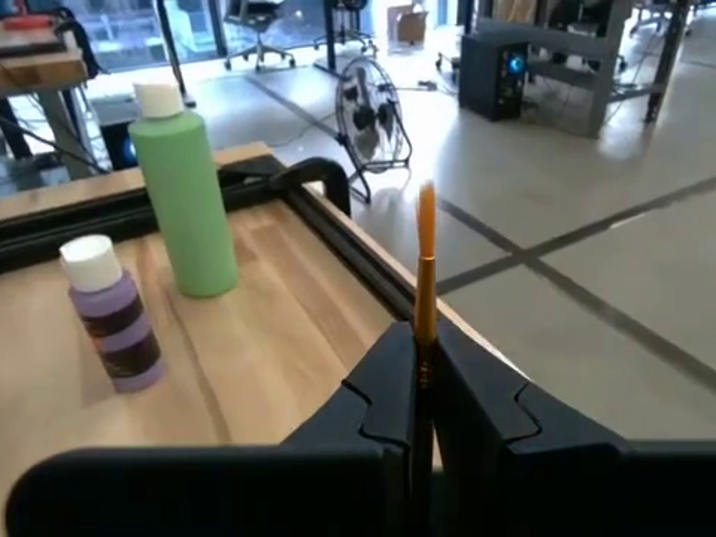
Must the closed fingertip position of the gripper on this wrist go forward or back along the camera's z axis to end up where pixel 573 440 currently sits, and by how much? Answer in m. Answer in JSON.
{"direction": "back", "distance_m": 0.052}

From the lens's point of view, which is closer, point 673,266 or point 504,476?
point 504,476

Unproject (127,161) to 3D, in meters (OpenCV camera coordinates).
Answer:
(-0.934, -0.434, 2.016)

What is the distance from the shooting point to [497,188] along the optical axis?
2.40 metres

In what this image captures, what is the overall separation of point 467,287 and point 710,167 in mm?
1750

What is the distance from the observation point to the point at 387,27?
4.95 m

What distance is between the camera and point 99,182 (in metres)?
0.59

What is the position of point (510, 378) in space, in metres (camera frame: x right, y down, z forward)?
(0.024, 0.017, 0.075)

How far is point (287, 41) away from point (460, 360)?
16.908ft

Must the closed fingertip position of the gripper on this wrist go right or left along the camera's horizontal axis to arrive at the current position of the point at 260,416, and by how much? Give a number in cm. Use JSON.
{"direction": "left", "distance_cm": 7.5}

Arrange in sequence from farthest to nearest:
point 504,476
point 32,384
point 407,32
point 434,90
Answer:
point 407,32 → point 434,90 → point 32,384 → point 504,476

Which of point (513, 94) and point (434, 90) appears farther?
point (434, 90)

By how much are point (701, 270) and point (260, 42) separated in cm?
412.4

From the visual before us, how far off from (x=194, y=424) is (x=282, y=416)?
0.05 metres

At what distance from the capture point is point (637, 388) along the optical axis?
1340mm

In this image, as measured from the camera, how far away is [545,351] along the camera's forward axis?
1.48 m

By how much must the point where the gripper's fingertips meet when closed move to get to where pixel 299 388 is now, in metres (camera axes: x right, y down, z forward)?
(-0.053, 0.058, 0.201)

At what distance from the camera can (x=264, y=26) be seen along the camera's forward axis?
14.532 ft

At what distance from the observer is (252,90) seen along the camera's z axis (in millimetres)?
3962

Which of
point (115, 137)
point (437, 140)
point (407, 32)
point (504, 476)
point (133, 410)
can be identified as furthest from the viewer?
point (407, 32)

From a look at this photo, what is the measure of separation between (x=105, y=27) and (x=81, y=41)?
2.93 m

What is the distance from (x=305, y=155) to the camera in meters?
2.80

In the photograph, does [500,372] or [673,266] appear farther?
[673,266]

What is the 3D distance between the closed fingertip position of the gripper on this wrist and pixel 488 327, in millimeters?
1547

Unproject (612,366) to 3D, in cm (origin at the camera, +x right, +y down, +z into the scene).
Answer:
(76.6, 29.4, 141.4)

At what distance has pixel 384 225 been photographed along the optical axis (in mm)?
2165

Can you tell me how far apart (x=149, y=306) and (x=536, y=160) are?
8.650 ft
